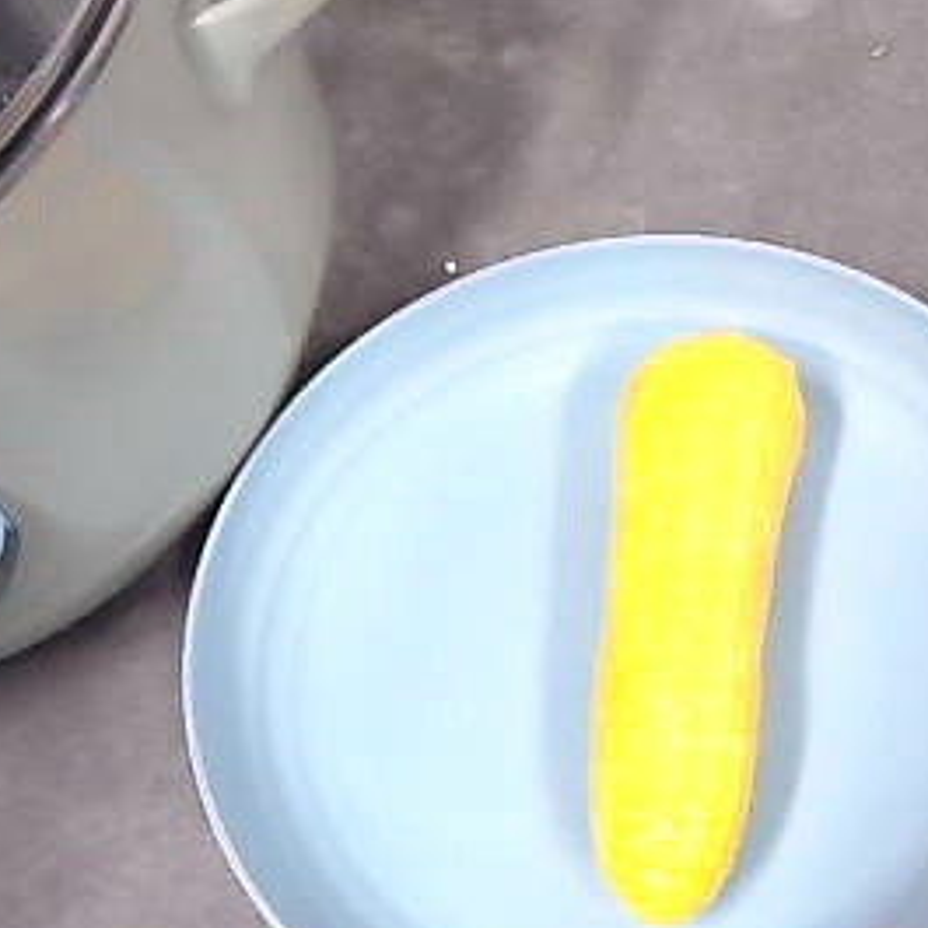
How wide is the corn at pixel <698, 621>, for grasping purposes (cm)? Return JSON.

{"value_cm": 3.4}

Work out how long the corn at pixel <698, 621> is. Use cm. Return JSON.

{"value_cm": 13.1}

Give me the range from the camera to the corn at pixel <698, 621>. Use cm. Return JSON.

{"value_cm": 32.3}

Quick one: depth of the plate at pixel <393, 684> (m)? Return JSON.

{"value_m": 0.369}

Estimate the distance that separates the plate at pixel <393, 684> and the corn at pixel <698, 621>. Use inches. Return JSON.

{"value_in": 3.1}

